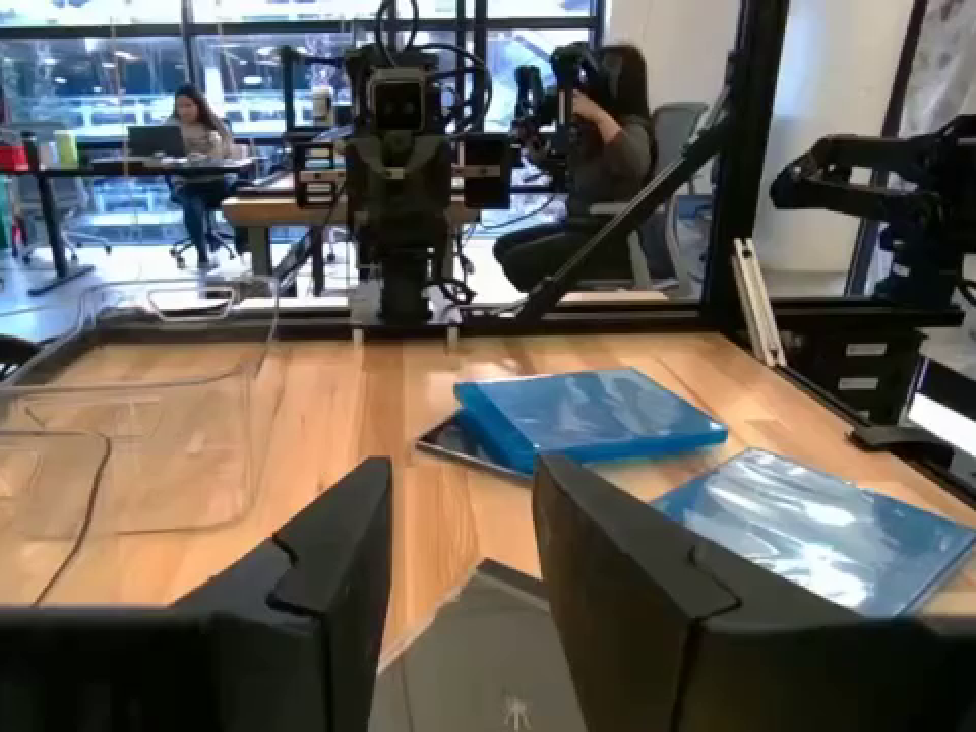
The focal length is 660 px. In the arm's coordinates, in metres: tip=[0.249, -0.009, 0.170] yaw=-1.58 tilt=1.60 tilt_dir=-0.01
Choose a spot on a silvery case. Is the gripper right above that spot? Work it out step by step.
Silvery case: pixel (509, 649)
Spot straight below the gripper: below the picture
Offset right in the picture ≈ 0.036 m
Offset up in the picture ≈ 0.161 m
Picture right, in the arm's axes = (cos(yaw), sin(yaw)) = (cos(-1.58), sin(-1.58)) = (-0.009, -1.000)
Picture up, in the arm's axes = (-sin(yaw), cos(yaw)) = (1.000, -0.009)
Move = offset right · picture right + offset up · picture up = 0.036 · (-0.009, -1.000) + 0.161 · (1.000, -0.009) = (0.161, -0.037) m
Goal = tip + move = (0.249, -0.009) + (0.161, -0.037) = (0.410, -0.046) m
Length of the move = √(0.161² + (-0.037)²) = 0.165 m
Lined up (within 0.02 m)? 0.165 ≥ 0.02, so no
